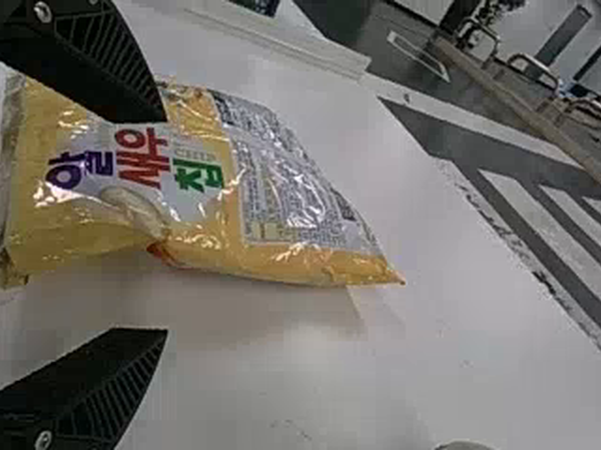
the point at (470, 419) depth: 27 cm
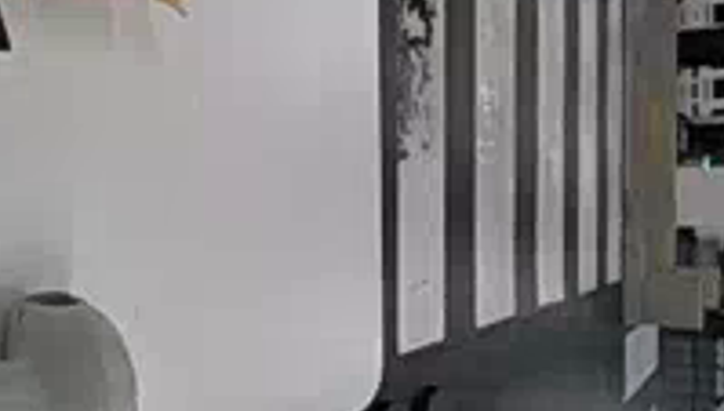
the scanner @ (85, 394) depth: 26 cm
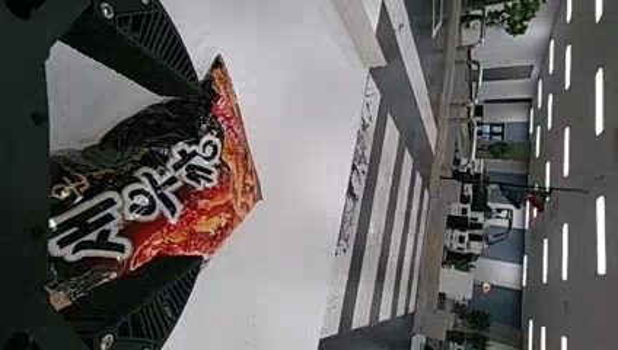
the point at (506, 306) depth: 1243 cm
